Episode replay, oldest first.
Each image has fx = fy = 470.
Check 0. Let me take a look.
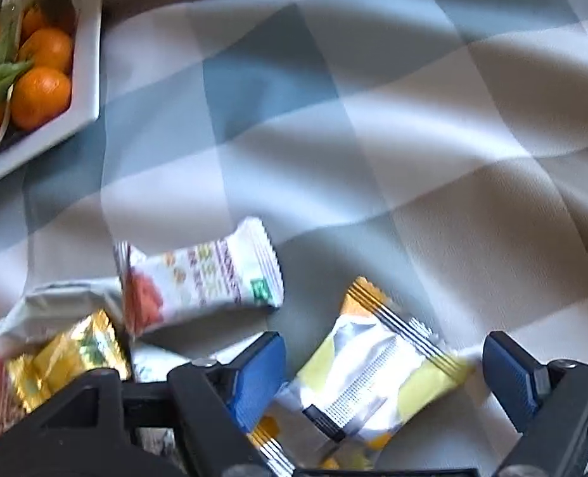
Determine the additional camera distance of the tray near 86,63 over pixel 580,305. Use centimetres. My estimate is 9.8 centimeters.
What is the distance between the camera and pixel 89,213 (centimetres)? Approximately 22.3 centimeters.
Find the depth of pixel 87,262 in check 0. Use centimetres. The depth is 21.6 centimeters.
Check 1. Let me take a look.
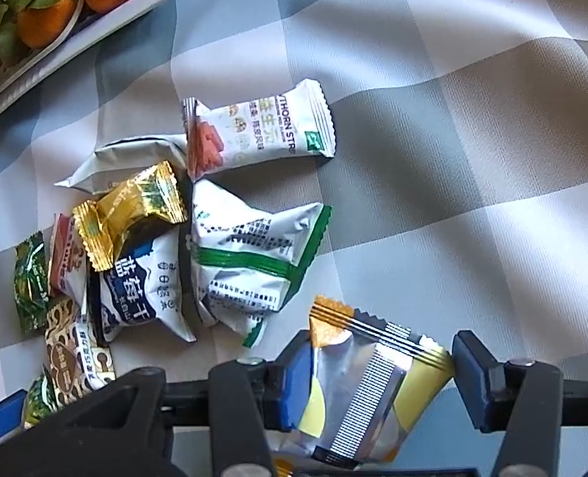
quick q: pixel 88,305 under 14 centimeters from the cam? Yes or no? no
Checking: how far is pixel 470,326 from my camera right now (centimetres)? Depth: 16.4 centimeters.
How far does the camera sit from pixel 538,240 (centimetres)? Approximately 15.6 centimeters.
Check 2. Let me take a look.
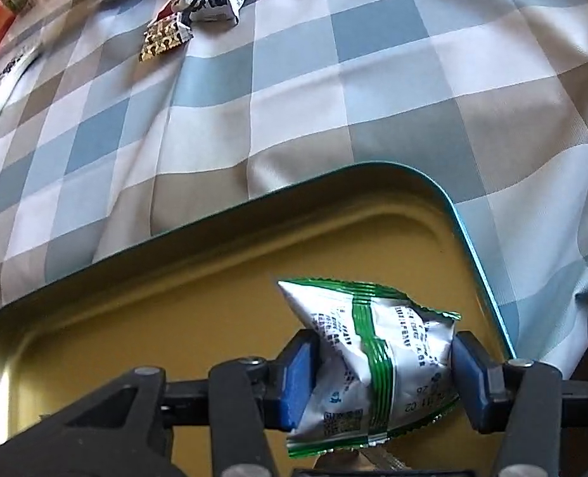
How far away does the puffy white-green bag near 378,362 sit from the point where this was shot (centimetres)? The camera is 11.4 centimeters from the puffy white-green bag near 378,362.
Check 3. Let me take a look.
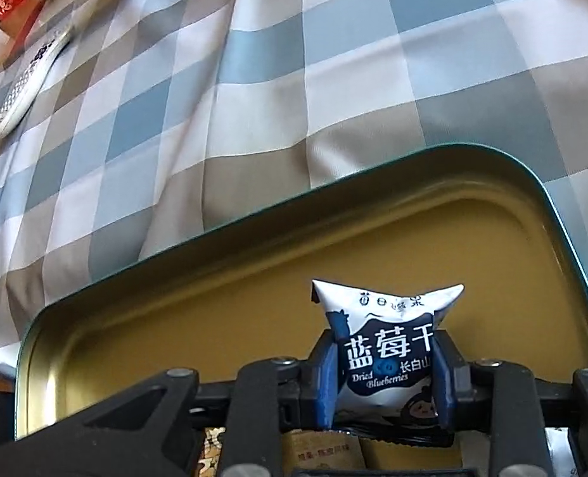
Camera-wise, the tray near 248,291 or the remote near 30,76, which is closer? Should be the tray.
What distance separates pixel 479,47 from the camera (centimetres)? The camera is 23.2 centimeters from pixel 479,47.
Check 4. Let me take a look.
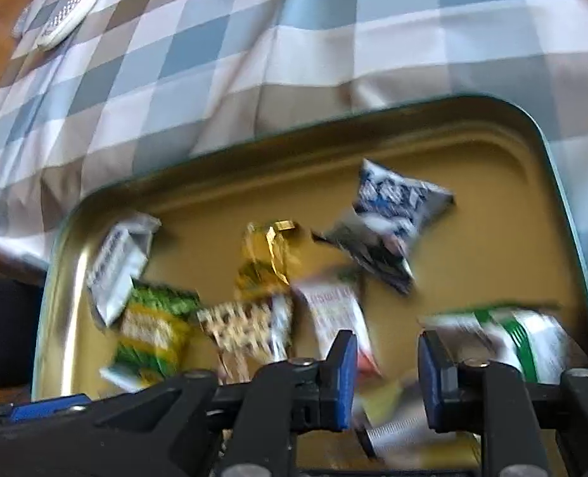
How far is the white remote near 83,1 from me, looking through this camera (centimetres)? It's 52.3 centimeters away.
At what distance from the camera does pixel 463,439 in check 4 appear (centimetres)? Approximately 17.6 centimeters.
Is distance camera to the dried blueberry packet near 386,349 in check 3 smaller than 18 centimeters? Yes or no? yes
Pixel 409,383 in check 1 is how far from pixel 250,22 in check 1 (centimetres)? Close to 19.4 centimeters.
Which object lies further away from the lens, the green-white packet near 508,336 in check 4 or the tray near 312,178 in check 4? The tray is more distant.
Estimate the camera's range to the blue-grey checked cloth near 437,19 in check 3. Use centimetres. That's 25.6 centimeters.
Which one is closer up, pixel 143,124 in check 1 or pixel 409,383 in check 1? That would be pixel 409,383 in check 1.
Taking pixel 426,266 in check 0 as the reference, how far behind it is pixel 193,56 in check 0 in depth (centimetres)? Around 7.7 centimeters deeper.
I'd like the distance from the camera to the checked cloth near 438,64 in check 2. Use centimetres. Estimated at 26.4 centimeters.
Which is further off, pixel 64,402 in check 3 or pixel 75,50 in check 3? I think pixel 75,50 in check 3.
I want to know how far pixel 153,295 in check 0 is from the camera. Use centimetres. 16.5 centimeters.
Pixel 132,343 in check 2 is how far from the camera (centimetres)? It's roughly 24.6 centimeters from the lens.
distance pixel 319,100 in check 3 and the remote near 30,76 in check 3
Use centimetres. ~44.0 centimeters
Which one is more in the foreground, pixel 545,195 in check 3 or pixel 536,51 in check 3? It's pixel 545,195 in check 3.
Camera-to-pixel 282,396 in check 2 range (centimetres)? Estimated at 9.7 centimeters.
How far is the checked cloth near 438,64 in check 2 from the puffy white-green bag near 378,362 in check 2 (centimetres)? Just about 21.4 centimeters.
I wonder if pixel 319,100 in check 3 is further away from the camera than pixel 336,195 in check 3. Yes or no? yes
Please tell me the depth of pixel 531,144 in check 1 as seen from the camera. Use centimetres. It's 16.3 centimeters away.
